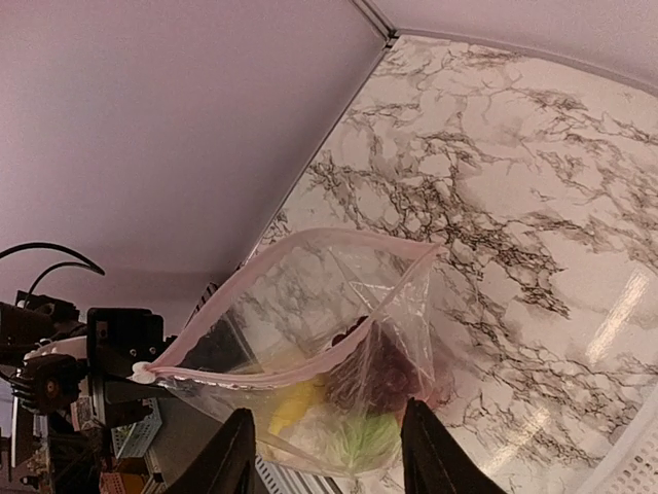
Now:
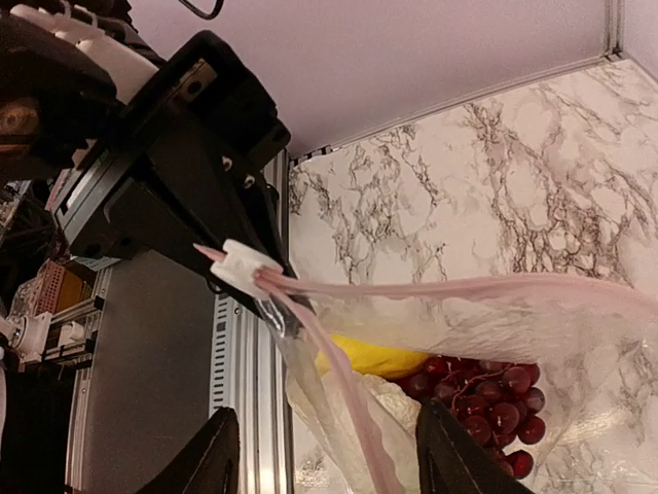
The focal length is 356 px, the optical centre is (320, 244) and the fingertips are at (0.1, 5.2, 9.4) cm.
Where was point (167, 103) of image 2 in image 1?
[98, 346]
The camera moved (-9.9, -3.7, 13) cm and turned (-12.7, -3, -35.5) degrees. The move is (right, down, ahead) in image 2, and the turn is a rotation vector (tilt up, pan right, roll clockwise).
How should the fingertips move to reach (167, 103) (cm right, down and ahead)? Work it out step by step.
Match in image 1: (98, 346)
Lens distortion: too large to triangulate
Estimated depth ≈ 11.0 cm
Right of the camera ≈ -5.4 cm
Down from the camera ≈ -4.9 cm
From the fingertips = (right, down, depth) - fingertips = (-5.4, -4.9, 11.0) - (0.1, 5.2, 9.4) = (-5.5, -10.1, 1.6) cm
Would the fingertips close on that exact spot? no
